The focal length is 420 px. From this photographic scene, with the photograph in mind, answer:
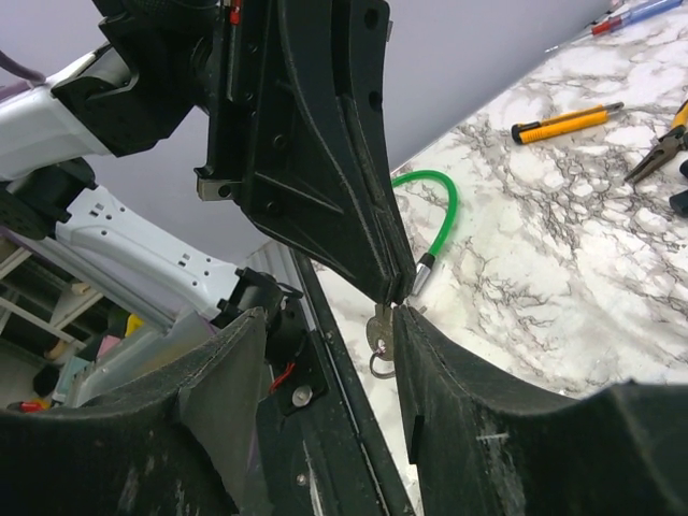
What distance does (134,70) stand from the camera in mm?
240

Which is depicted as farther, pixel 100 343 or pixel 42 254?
pixel 100 343

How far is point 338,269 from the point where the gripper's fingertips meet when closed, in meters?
0.026

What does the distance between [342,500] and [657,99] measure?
0.627 metres

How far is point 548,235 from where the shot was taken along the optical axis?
1.646 feet

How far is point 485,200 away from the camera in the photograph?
1.953 ft

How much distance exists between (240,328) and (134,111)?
0.203m

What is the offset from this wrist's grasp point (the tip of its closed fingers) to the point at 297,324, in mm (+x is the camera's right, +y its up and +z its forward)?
(-68, -73, 470)

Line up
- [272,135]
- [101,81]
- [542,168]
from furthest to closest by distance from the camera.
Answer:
[542,168], [101,81], [272,135]

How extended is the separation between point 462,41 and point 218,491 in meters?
0.804

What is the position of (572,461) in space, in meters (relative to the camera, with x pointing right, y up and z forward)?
(0.020, -0.018, 0.038)

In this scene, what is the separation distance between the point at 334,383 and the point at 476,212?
0.303m

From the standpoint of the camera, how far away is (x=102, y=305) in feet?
7.973

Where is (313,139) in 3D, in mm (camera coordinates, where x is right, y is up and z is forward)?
(-14, 49, 169)

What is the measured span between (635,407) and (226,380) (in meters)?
0.084

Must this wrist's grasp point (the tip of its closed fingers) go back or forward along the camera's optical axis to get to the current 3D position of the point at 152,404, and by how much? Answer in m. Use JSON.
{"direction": "back", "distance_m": 0.083}

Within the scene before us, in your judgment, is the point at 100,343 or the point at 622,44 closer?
the point at 622,44

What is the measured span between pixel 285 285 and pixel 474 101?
1.645ft

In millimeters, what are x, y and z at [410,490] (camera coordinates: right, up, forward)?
(61, -223, 405)

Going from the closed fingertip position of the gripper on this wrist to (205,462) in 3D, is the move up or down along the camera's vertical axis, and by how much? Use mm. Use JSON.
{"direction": "down", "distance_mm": 21}

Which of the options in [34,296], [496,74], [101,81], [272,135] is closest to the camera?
[272,135]

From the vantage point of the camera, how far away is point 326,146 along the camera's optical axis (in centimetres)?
15.6

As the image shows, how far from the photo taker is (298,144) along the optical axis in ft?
0.584

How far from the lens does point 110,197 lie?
0.464 m

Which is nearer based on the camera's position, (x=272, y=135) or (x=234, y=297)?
(x=272, y=135)

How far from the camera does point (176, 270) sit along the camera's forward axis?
0.477 m

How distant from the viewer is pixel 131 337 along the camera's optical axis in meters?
0.870
